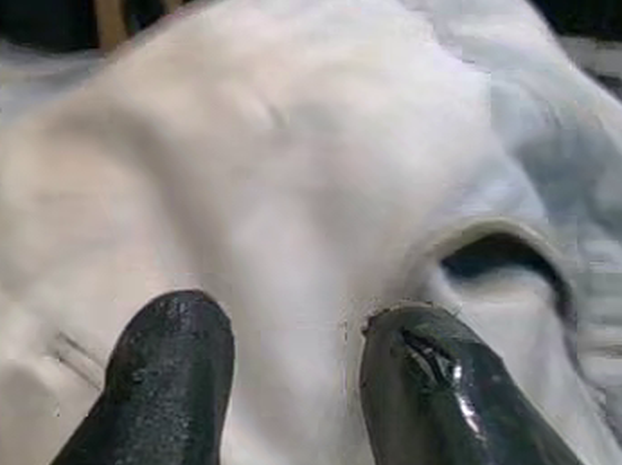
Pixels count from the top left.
I need to know which is nearer the camera, the surface at (x=123, y=108) or the white fabric at (x=284, y=182).
Answer: the white fabric at (x=284, y=182)
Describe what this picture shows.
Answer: Two dark, rounded gripper fingers reach in from the bottom edge over a pile of pale, creased fabric, with a dark background at the top.
Tell me if the surface at (x=47, y=284) is beyond 500 millimetres from the camera. True or false?
Answer: false
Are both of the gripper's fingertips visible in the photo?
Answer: Yes, both are.
the depth at the surface at (x=22, y=137)? Report lengths in mm. No need to be exact. Say it as you would aloud.
Answer: three hundred thirty-two millimetres
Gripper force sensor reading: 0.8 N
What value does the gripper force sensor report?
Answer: 0.8 N
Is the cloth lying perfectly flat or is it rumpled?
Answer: It is rumpled, with soft folds and creases.
